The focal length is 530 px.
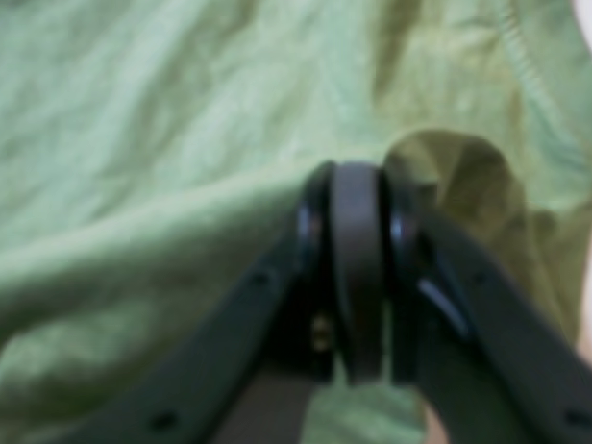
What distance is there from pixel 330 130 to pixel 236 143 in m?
0.034

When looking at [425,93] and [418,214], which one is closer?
[418,214]

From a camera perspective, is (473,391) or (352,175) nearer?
(473,391)

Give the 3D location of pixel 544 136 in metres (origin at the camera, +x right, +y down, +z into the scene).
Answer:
(0.090, -0.031, 0.181)

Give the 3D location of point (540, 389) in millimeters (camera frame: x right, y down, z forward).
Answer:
(29, 20, 58)

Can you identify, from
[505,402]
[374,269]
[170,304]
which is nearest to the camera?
[505,402]

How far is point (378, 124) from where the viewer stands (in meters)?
0.188

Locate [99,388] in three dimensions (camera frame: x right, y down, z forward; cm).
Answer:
(-5.8, 5.0, 16.7)

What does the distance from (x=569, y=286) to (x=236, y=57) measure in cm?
14.6

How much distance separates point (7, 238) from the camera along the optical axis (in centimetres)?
19.9

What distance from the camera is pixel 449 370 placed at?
0.265 feet

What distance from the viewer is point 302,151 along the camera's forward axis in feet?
0.621

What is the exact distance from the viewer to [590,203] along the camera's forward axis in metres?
0.172

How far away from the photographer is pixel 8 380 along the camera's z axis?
169 mm

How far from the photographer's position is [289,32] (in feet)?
0.658

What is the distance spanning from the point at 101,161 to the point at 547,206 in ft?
0.515

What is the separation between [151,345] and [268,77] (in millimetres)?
101

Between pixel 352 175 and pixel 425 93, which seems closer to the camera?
pixel 352 175

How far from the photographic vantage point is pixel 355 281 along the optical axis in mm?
91

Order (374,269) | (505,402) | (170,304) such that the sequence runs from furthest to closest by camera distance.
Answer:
1. (170,304)
2. (374,269)
3. (505,402)

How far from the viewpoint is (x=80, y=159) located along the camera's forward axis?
20.0cm

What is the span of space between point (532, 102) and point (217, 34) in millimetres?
119

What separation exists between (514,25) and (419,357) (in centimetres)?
14.9
